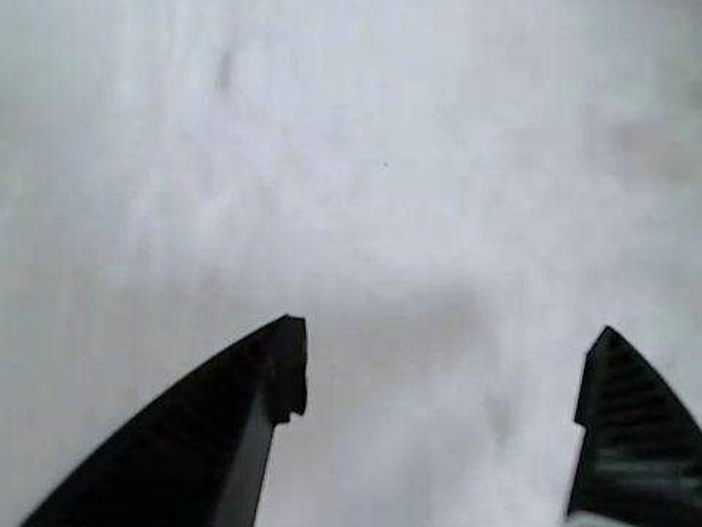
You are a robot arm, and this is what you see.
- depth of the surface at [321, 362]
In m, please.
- 0.151 metres
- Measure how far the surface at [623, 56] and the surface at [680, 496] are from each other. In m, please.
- 0.111 metres
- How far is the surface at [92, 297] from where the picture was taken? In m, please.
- 0.159 metres
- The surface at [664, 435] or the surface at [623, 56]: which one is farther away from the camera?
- The surface at [623, 56]
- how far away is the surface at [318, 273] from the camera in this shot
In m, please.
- 0.155 metres
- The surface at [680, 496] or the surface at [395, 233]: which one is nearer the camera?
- The surface at [680, 496]
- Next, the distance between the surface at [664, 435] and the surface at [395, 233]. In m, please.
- 0.075 metres
